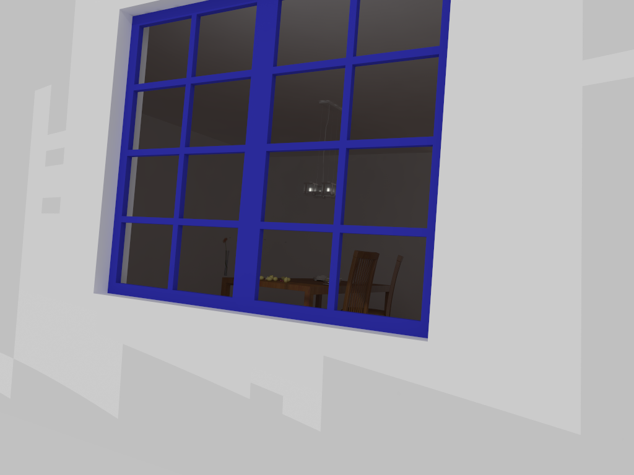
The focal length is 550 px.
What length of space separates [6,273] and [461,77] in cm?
263

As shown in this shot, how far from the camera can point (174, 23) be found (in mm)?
3755

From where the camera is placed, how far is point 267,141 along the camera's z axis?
2.36 meters

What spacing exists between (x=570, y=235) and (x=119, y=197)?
2104 millimetres

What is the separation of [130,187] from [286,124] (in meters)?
3.73

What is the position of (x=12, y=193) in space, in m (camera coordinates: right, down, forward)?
(-1.72, -0.25, 3.09)

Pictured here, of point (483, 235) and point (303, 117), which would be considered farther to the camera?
point (303, 117)

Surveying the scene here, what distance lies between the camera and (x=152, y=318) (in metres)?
2.50

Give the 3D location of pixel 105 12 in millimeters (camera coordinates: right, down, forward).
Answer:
(-1083, -1156, 2813)

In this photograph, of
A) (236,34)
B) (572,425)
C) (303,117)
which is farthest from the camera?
(303,117)

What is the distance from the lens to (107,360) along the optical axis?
2.62 m

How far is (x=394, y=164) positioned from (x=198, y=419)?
5753mm

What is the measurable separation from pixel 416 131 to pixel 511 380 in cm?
484

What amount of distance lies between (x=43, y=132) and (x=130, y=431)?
1662 mm

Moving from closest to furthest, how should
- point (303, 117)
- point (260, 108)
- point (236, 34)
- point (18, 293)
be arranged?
point (260, 108), point (18, 293), point (236, 34), point (303, 117)

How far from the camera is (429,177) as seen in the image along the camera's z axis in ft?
24.0

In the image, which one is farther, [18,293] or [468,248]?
[18,293]

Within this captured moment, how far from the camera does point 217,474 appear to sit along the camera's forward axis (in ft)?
7.41

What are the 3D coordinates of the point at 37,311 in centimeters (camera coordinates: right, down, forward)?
(-148, 39, 291)

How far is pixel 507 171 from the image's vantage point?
178cm

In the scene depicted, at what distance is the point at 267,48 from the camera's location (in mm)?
2399

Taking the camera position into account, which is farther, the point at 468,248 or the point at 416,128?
the point at 416,128

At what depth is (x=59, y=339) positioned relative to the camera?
9.21 feet
